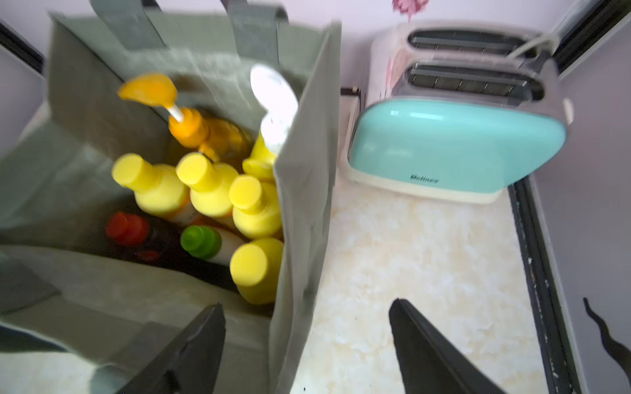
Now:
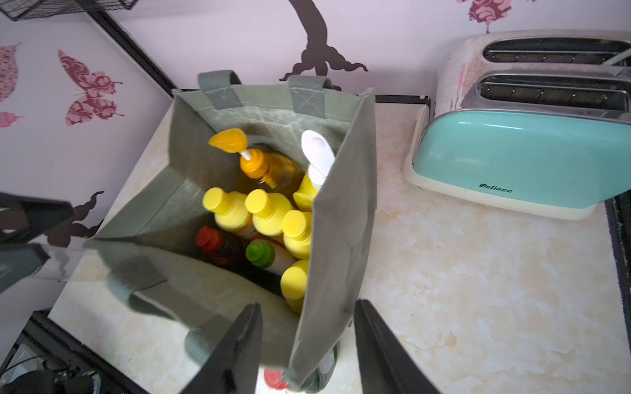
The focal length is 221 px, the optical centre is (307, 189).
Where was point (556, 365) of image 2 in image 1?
[481, 341]
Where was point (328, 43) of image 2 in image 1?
hidden
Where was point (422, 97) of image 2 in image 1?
[354, 89]
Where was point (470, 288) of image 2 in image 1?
[408, 281]
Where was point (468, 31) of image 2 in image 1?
[393, 21]
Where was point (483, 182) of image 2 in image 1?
[413, 174]
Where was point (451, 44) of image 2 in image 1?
[378, 35]
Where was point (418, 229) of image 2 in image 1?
[357, 226]
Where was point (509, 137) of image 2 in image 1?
[435, 127]
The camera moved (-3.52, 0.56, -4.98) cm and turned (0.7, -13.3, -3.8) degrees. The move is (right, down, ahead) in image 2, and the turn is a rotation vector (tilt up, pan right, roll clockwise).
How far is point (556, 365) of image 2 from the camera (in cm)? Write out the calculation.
Same point in image 1: (481, 341)
Lens distortion: small, but non-square pixels can throw off triangulation
Depth by eye ≈ 31.3 cm
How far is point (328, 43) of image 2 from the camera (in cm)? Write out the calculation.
Same point in image 1: hidden, so can't triangulate
Depth by eye ≈ 52.1 cm
